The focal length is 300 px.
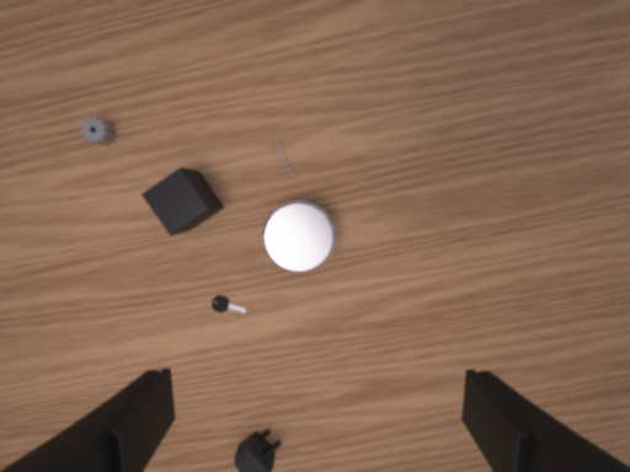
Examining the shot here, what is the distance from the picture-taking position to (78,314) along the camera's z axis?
39.6cm

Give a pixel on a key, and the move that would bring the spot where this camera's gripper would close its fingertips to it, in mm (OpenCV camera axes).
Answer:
(224,305), offset (-118, 47, 307)

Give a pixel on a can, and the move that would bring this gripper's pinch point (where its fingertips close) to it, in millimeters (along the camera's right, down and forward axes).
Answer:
[299, 236], offset (-18, -42, 261)

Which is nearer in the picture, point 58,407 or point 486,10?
point 486,10

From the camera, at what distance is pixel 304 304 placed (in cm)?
39.0

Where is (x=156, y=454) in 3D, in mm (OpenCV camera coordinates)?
(-222, 307, 421)

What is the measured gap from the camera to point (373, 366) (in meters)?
0.399

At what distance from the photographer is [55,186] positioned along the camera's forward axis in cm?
37.5

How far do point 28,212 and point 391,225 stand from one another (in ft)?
1.506

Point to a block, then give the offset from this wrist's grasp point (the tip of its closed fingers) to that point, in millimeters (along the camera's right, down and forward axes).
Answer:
[182, 200], offset (-143, -81, 240)

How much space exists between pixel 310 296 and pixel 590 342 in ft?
1.208

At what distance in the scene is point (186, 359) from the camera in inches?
15.84

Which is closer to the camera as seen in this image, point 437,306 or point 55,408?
point 437,306

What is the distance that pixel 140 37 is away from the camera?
1.152ft

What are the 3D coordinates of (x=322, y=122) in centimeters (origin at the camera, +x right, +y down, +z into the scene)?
(1.0, -13.7, 36.0)

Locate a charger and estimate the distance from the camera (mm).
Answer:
[256, 454], 382 mm

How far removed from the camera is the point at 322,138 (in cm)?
36.2

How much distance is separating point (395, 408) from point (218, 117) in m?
0.442

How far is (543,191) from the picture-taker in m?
0.366

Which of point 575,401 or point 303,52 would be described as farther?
point 575,401

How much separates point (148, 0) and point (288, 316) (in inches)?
16.20

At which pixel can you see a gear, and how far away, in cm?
(99, 130), 34.5 cm
